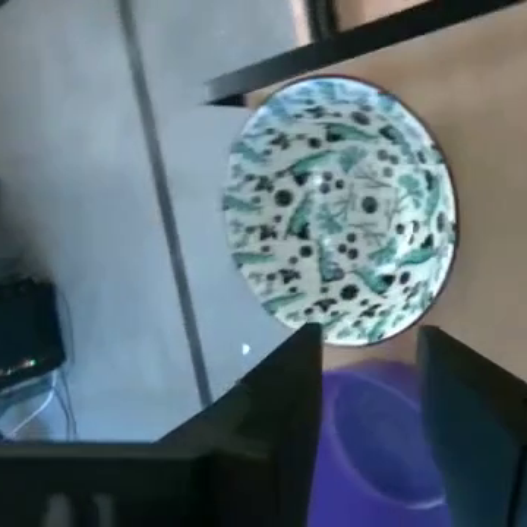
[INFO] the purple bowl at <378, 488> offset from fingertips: 1.5 centimeters to the right; 16.2 centimeters down; 12.1 centimeters forward
